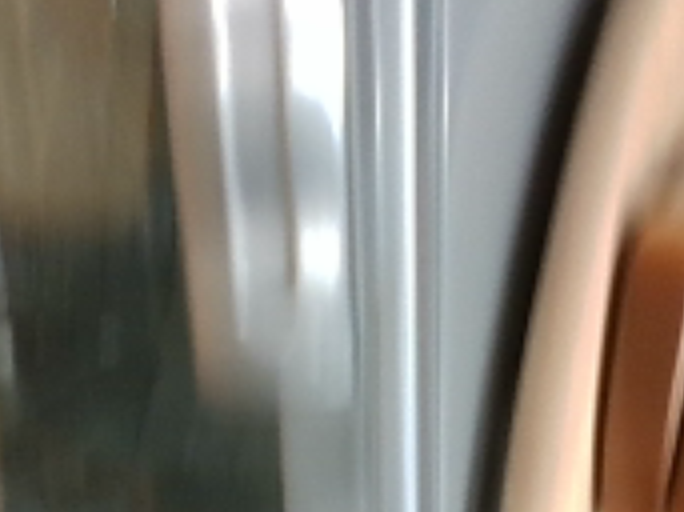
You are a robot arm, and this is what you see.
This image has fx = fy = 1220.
Looking at this photo, what's the depth of the plate at x=594, y=370? A rough figure will do.

Approx. 23 cm

What's the camera depth reading for the surface at x=586, y=146? A rough figure will do.

Approx. 23 cm

Any idea how far the surface at x=562, y=310 is from the surface at x=630, y=186? A rough figure will do.

Approx. 3 cm

Please identify which of the surface at x=58, y=462 and the surface at x=546, y=18 is nearest the camera.

The surface at x=546, y=18

Using depth, how far is the plate at x=594, y=370 from the surface at x=26, y=14? A rough figure will do.

Approx. 13 cm

